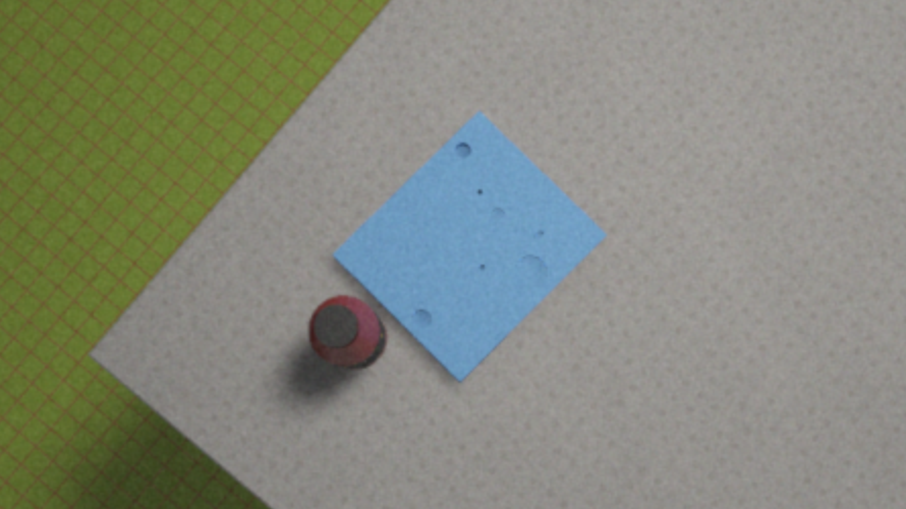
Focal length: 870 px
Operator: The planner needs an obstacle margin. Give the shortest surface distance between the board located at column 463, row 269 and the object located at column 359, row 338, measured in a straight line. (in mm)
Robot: About 9 millimeters
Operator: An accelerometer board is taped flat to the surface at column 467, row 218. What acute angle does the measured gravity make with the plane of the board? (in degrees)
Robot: About 90 deg
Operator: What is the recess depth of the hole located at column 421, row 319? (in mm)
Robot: About 7 millimeters
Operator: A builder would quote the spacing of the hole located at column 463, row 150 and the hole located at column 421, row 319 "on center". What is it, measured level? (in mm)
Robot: About 144 millimeters
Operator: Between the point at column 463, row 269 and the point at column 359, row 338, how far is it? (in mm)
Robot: About 129 millimeters
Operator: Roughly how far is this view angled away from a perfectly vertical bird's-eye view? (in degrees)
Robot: About 10 deg
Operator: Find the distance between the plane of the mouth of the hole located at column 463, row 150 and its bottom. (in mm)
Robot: About 9 millimeters
